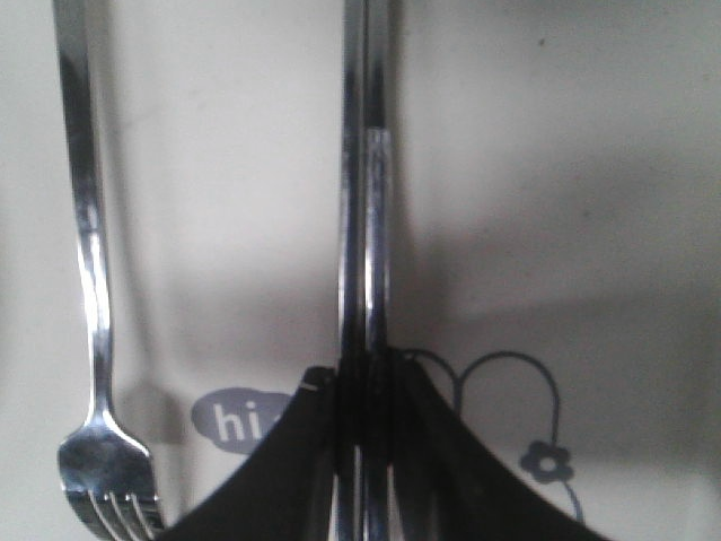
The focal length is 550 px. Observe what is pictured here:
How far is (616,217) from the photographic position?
0.119 meters

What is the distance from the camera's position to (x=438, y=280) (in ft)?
0.415

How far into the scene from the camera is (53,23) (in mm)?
123

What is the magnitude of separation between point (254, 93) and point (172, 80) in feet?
0.062

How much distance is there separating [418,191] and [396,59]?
0.028 metres

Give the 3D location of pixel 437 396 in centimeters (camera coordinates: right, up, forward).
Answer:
(1.3, -2.2, 9.8)

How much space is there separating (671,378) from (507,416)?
0.037 m

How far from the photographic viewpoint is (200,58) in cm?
12.1

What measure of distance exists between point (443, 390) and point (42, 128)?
0.112 meters

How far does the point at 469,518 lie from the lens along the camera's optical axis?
0.065 metres

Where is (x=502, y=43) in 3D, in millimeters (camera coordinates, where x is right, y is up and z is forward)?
(29, 46, 113)

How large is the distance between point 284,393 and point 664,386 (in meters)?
0.087

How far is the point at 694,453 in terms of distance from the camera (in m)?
0.128

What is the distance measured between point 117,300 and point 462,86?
9.5 centimetres

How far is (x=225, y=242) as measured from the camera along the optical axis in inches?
5.14

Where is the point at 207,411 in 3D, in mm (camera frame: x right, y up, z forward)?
(-39, -36, 142)

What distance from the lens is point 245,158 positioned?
0.125m

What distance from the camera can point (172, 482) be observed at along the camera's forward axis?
0.484 ft
